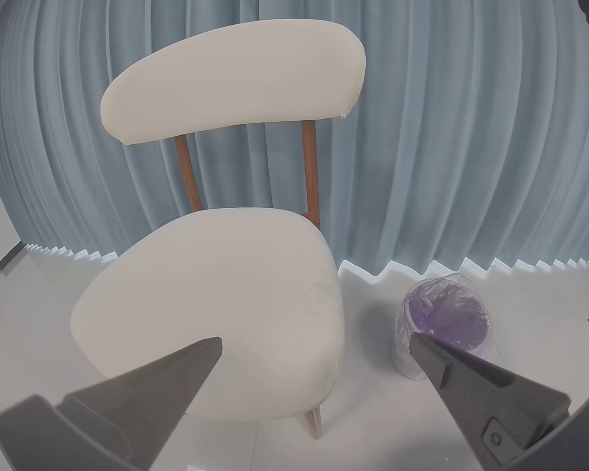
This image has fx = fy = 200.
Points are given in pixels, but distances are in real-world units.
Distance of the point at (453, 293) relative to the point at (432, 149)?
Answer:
It's about 17.6 inches.
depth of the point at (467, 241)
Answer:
About 25.5 inches.
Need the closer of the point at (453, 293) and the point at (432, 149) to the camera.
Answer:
That's the point at (453, 293).
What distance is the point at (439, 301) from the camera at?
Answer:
The camera is 16.6 inches from the point at (439, 301).
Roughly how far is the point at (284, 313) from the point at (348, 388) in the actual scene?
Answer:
About 17.8 inches.
